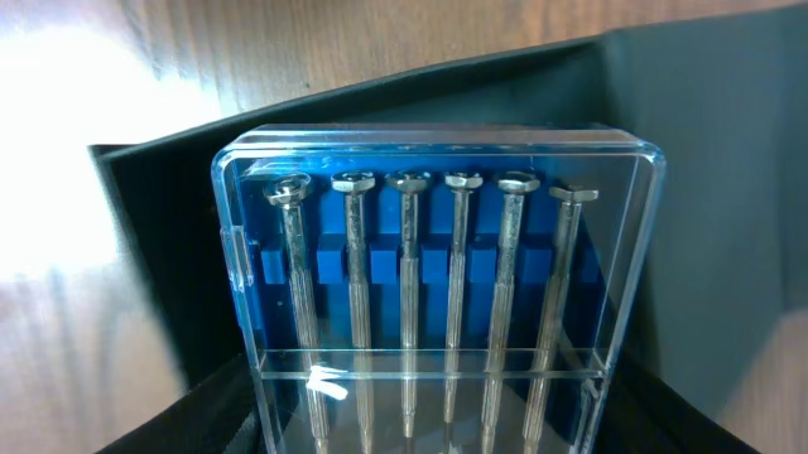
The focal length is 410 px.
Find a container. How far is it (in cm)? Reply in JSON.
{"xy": [374, 385], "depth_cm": 8.3}
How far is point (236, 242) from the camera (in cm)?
7.0
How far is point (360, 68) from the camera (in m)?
0.211
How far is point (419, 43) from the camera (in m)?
0.214
